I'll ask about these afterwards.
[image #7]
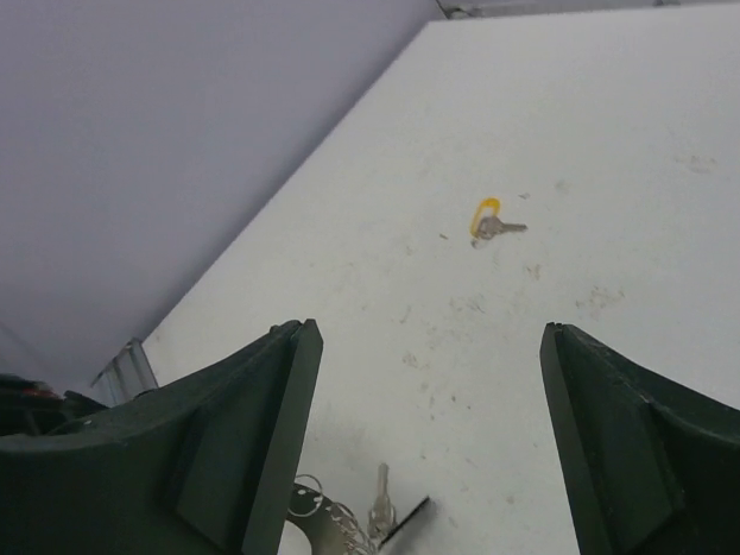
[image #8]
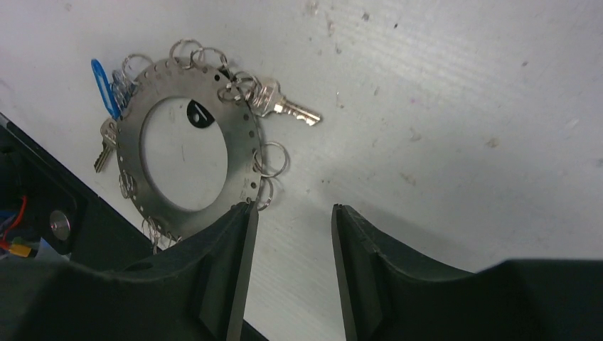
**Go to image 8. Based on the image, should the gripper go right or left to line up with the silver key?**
left

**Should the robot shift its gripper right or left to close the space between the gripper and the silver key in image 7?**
right

